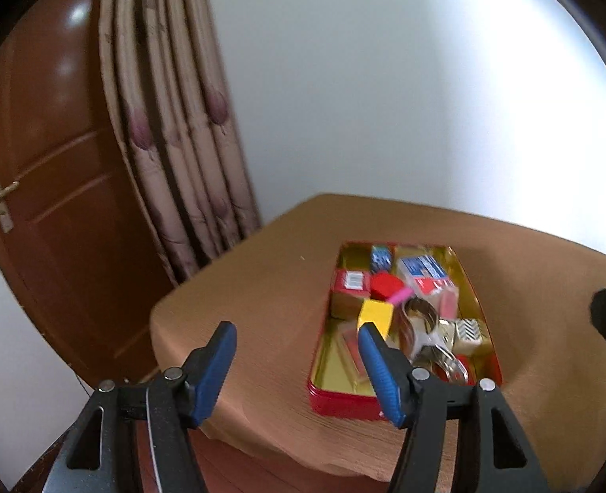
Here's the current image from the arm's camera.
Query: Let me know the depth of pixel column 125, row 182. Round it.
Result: Approximately 60 cm
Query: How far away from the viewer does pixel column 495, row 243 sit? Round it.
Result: Approximately 38 cm
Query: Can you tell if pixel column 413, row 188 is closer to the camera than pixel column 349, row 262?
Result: No
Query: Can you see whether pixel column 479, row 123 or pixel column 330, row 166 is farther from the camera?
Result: Pixel column 330, row 166
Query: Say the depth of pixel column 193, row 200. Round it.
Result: Approximately 76 cm
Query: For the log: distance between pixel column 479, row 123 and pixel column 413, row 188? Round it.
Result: Approximately 26 cm
